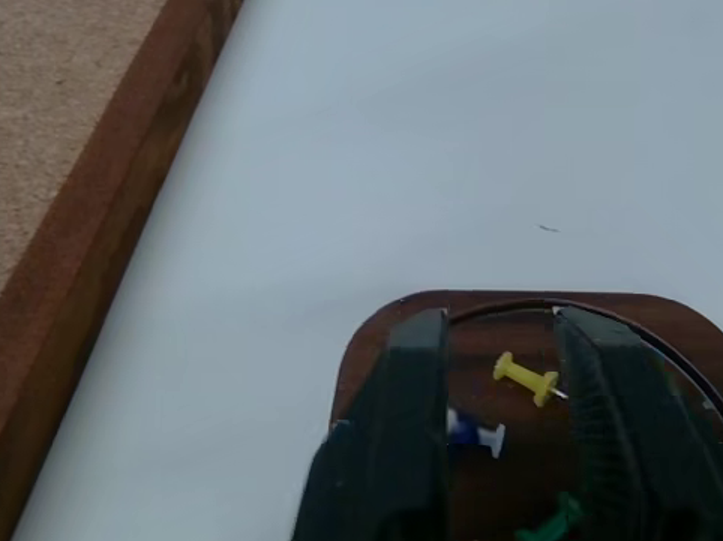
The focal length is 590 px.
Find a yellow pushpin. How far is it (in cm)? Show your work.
Pixel: (506, 369)
Opposite edges: (498, 358), (560, 398)
Size in pixels = √((560 − 498)² + (398 − 358)²) = 74 px
Real size ≈ 1.6 cm
Distance from the camera = focal length × real size / size in pixels = 590 × 1.6 / 74 = 12.8 cm
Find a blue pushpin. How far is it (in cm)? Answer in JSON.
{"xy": [464, 429], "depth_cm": 13.1}
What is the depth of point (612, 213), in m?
0.17
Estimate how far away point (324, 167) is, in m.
0.18
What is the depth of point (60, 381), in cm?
13.8
